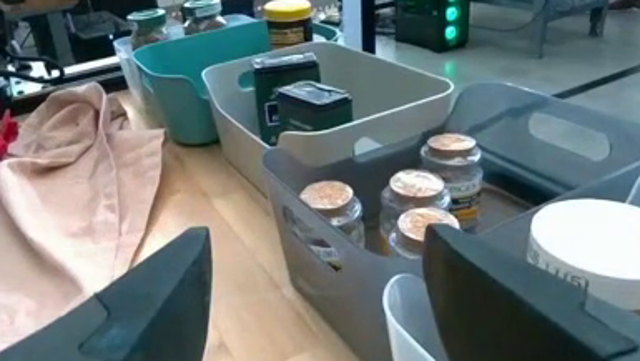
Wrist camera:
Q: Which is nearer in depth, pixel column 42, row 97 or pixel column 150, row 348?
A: It's pixel column 150, row 348.
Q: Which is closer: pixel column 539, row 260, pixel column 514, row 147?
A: Pixel column 539, row 260 is closer to the camera.
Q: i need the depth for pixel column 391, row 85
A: Approximately 45.8 cm.
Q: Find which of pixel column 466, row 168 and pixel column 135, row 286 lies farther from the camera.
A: Pixel column 466, row 168 is deeper.
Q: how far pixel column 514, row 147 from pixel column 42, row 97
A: It comes to 56.4 cm.
